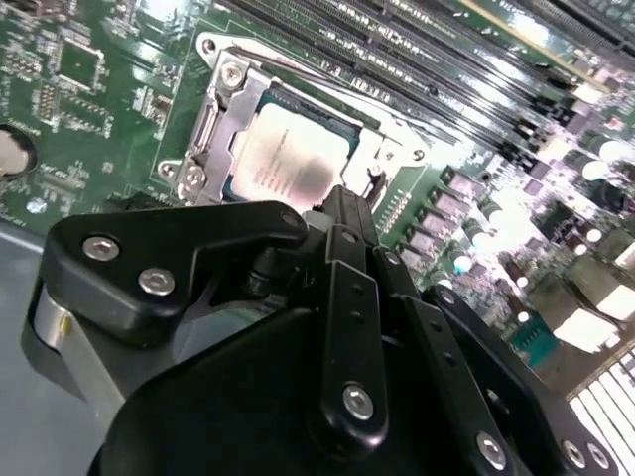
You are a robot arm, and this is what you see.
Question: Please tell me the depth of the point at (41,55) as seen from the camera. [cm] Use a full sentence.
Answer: The distance from the camera to the point at (41,55) is 15.3 centimetres.

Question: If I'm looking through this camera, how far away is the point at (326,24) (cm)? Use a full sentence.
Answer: From where the picture was taken, the point at (326,24) is about 14.2 centimetres away.

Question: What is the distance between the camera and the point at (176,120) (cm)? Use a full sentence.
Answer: From the look of it, the point at (176,120) is 16.3 centimetres from the camera.

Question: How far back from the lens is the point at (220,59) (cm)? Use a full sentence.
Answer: In camera coordinates, the point at (220,59) has a depth of 14.7 centimetres.

